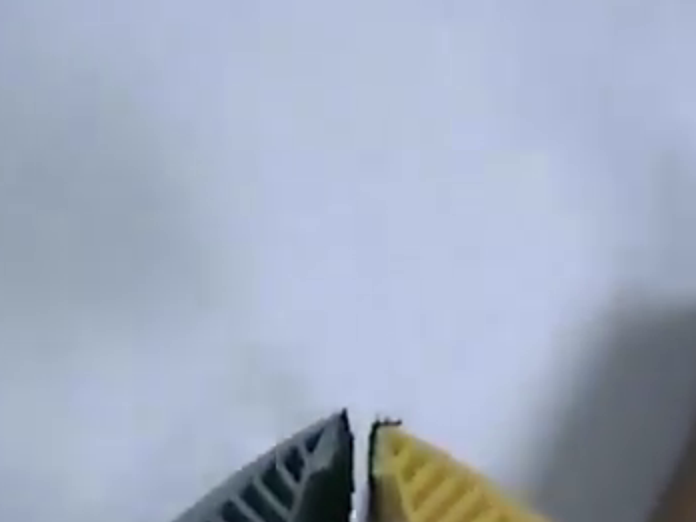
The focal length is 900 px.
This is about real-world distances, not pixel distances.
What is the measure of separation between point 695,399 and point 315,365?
0.09 m

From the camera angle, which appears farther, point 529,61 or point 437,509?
point 529,61

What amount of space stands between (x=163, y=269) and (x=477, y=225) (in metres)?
0.07

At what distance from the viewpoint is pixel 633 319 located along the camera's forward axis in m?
0.21

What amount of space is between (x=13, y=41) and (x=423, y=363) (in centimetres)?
11.2

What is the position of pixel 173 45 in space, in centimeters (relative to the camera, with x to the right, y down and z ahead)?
(-3.9, -4.8, 20.6)

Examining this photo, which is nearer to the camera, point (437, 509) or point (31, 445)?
point (437, 509)

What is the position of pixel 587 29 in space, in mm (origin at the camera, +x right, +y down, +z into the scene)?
(60, -59, 226)

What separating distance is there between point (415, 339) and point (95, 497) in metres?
0.07

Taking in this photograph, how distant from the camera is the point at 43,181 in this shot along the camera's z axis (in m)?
0.20

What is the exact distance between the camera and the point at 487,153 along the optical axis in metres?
0.21

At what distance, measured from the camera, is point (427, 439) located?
0.20 metres

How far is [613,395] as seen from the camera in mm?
209

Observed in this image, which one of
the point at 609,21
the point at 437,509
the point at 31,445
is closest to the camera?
the point at 437,509

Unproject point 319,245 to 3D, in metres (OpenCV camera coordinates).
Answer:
(-0.006, -0.004, 0.204)

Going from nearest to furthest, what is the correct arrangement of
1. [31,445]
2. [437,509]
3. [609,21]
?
[437,509]
[31,445]
[609,21]

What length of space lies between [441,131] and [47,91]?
8.7 centimetres

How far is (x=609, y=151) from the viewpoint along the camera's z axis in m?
0.22

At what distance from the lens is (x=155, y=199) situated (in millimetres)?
199

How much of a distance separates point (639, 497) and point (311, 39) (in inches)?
5.17

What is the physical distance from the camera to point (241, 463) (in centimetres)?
19.2

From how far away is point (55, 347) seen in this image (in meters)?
0.19
